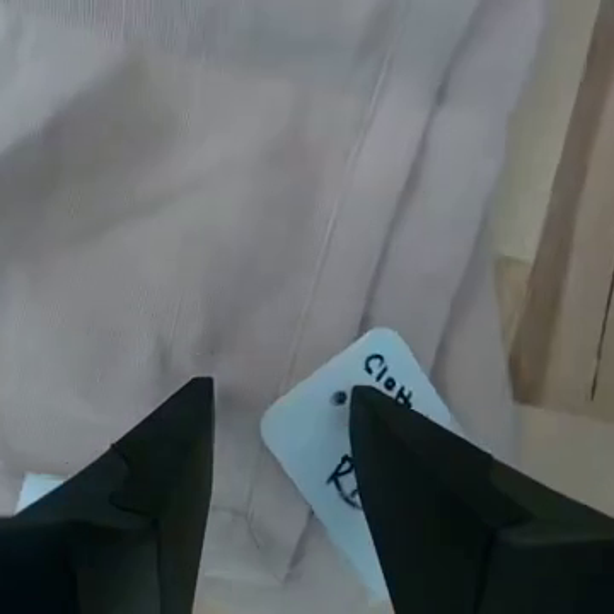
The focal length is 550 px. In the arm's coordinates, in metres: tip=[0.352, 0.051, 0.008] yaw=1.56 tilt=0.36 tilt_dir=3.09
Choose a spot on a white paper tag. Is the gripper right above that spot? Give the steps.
White paper tag: pixel (311, 428)
Going straight down, the gripper lands at: (279, 391)
Gap right in the image ≈ 0.007 m
Gap up in the image ≈ -0.008 m
Image right, in the arm's axes = (cos(yaw), sin(yaw)) = (cos(1.56), sin(1.56)) = (0.011, 1.000)
Image up, in the arm's axes = (-sin(yaw), cos(yaw)) = (-1.000, 0.011)
Move = gap right × image right + gap up × image up = 0.007 × (0.011, 1.000) + (-0.008) × (-1.000, 0.011) = (0.008, 0.007) m
New position = tip + move = (0.352, 0.051) + (0.008, 0.007) = (0.360, 0.058) m
Distance to move = √(0.008² + 0.007²) = 0.011 m
Lined up (within 0.02 m)? 0.011 < 0.02, so yes
